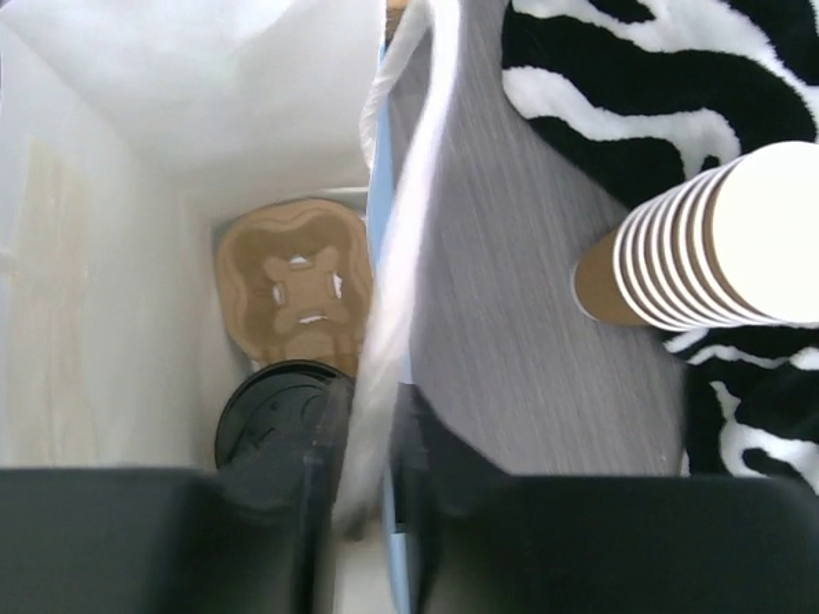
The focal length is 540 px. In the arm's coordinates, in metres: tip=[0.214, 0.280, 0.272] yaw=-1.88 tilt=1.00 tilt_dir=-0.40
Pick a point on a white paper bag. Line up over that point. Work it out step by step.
White paper bag: at (157, 117)
Where the gripper would land: (330, 395)
Offset right in the image ~ -0.091 m
Offset up in the image ~ 0.130 m
Image right, in the arm's axes = (cos(yaw), sin(yaw)) = (cos(-1.88), sin(-1.88)) = (-0.304, -0.953)
Image up, in the arm's axes = (-sin(yaw), cos(yaw)) = (0.953, -0.304)
Move = offset right * image right + offset up * image up = -0.091 * (-0.304, -0.953) + 0.130 * (0.953, -0.304) = (0.152, 0.047) m
Target = tip + move = (0.214, 0.280) + (0.152, 0.047) = (0.366, 0.327) m
Distance to move = sqrt(0.152**2 + 0.047**2) = 0.159 m
Lined up already (within 0.02 m)? 0.159 >= 0.02, so no
